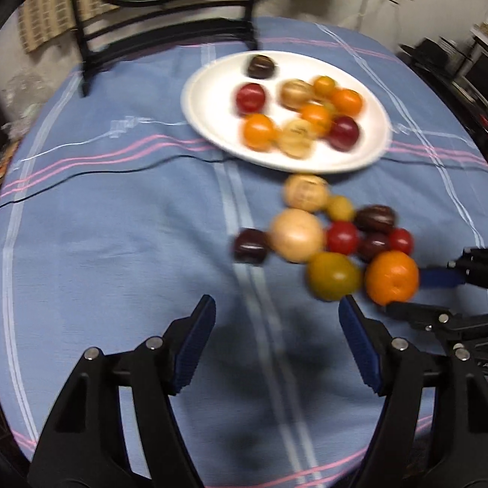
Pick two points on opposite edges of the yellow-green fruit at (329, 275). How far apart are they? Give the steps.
Real size ~ 3.8 cm
Edges: (309, 286), (353, 264)
Apparent size = sqrt((353 - 309)**2 + (286 - 264)**2) = 49 px
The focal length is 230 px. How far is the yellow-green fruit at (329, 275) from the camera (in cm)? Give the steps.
Distance = focal length * real size / apparent size = 230 * 3.8 / 49 = 17.8 cm
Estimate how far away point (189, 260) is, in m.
0.177
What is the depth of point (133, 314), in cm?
15.3
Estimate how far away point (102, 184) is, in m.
0.188
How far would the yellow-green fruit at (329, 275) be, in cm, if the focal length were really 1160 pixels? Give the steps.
Distance = focal length * real size / apparent size = 1160 * 3.8 / 49 = 90.0 cm
